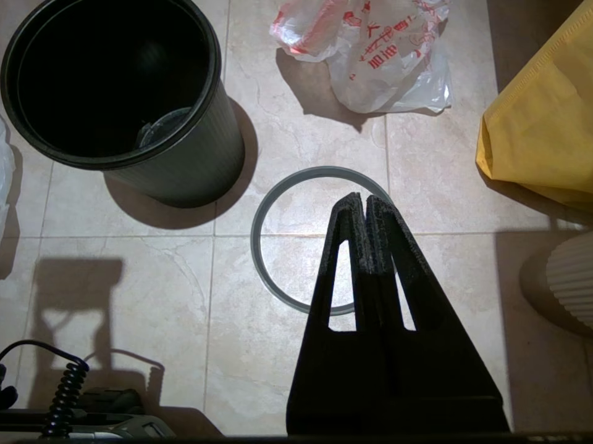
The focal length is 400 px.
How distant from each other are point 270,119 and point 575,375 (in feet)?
2.223

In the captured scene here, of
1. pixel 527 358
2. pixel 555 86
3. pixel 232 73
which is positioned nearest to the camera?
pixel 555 86

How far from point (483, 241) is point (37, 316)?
2.532 ft

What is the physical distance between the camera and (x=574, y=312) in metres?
0.523

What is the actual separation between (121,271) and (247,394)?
0.988ft

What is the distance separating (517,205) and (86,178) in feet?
2.551

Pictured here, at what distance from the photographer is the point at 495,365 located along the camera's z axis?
0.614 meters

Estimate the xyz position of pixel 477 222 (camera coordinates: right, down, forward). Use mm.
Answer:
(315, 2, 664)

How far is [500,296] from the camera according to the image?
63.4 cm

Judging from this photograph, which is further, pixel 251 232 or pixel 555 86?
pixel 251 232

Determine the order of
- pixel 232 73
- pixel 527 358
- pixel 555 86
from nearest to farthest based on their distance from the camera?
pixel 555 86, pixel 527 358, pixel 232 73

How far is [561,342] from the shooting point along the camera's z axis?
23.92 inches

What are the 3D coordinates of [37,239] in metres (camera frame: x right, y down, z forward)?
(-0.454, 0.031, 0.738)

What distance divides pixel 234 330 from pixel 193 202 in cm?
22.7

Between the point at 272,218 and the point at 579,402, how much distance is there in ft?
1.917

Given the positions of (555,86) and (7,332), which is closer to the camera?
(555,86)

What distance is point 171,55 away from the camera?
0.631 meters

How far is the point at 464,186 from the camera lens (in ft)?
2.230

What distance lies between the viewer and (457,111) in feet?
2.327

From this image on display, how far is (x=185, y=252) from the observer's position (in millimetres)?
707

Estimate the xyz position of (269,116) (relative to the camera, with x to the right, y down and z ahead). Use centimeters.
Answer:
(-5.0, -19.6, 74.5)

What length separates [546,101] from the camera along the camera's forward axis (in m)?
0.505

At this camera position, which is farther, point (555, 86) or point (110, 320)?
point (110, 320)
